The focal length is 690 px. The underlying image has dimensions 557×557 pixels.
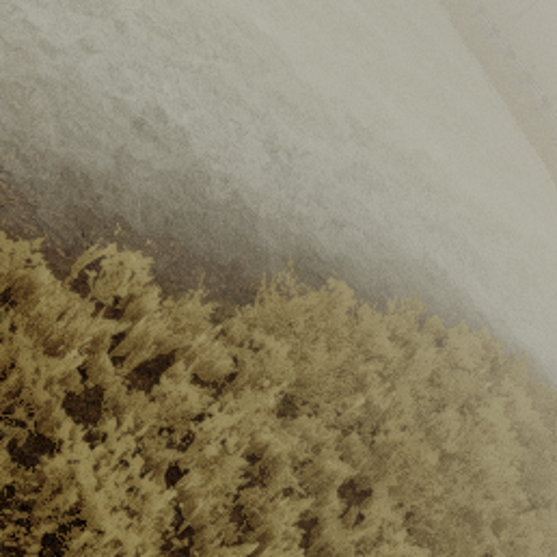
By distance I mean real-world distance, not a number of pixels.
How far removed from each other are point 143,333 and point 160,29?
5.52 metres

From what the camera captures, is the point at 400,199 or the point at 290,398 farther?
the point at 400,199

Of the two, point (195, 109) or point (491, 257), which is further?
point (491, 257)

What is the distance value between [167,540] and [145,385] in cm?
111

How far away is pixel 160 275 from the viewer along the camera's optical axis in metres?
6.24

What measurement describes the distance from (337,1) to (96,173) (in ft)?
45.3

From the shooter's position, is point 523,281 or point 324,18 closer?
point 523,281

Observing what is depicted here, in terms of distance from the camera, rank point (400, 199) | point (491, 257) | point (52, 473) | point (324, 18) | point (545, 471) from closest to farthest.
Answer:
point (52, 473) < point (545, 471) < point (400, 199) < point (491, 257) < point (324, 18)

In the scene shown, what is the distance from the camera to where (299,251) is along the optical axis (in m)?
8.13

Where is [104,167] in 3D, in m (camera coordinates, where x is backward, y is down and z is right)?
(-6.66, -1.04, -1.51)

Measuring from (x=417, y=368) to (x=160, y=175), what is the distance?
3.25m

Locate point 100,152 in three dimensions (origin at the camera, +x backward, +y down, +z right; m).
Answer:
(-6.75, -1.20, -1.57)

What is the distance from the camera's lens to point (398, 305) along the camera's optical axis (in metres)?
9.05

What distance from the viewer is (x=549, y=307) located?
568 inches

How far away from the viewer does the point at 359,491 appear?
6217 mm

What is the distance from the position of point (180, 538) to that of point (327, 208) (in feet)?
17.7

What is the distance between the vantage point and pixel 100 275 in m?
5.41

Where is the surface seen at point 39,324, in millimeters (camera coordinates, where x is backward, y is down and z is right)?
(-4756, 258, -1425)

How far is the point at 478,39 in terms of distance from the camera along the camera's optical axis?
97.1 ft

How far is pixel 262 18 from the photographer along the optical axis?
12.7m

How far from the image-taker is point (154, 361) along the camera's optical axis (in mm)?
5593

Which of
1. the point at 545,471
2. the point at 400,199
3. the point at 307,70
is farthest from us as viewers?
the point at 307,70

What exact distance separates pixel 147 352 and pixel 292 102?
6.77m
